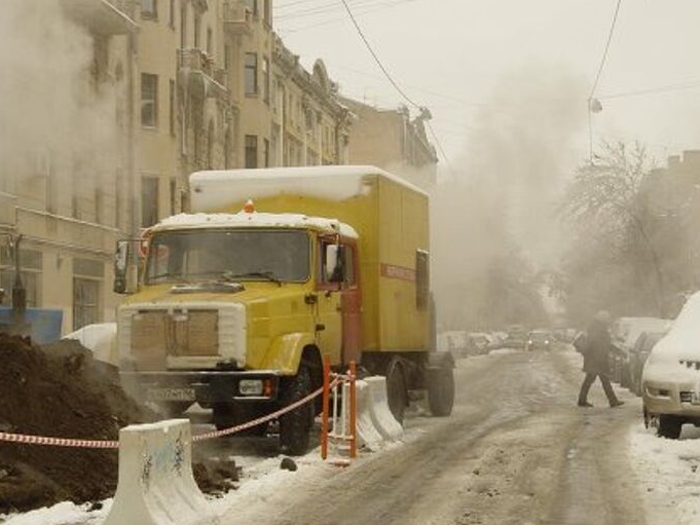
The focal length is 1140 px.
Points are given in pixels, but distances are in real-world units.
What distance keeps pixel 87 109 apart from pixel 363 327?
257 inches

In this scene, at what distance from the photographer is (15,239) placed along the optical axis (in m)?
14.3

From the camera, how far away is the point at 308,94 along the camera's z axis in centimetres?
5809

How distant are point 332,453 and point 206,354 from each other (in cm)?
189

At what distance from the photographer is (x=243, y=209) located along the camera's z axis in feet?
46.8

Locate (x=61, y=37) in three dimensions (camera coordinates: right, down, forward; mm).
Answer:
(-4100, -3195, 16239)

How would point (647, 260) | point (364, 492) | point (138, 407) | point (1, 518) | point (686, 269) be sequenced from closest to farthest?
point (1, 518)
point (364, 492)
point (138, 407)
point (647, 260)
point (686, 269)

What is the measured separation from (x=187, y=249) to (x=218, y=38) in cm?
3175

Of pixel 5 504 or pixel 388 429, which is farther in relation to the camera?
pixel 388 429

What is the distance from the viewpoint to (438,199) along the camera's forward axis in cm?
3751

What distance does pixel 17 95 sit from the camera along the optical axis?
15184 mm

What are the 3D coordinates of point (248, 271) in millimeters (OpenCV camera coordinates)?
(-1148, 104, 12865)

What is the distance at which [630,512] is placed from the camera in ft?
29.0

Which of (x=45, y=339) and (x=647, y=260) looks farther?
(x=647, y=260)

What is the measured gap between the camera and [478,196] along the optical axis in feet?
124

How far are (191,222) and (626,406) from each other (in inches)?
425

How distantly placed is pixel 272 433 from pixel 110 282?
1732 centimetres

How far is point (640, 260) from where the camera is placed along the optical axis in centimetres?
5275

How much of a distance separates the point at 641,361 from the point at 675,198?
38157 millimetres

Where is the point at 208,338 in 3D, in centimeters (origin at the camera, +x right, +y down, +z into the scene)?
(-148, 80, 1192)

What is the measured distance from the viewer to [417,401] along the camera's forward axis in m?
18.4

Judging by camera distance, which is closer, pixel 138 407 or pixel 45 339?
pixel 138 407

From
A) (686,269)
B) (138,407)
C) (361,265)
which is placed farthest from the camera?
(686,269)
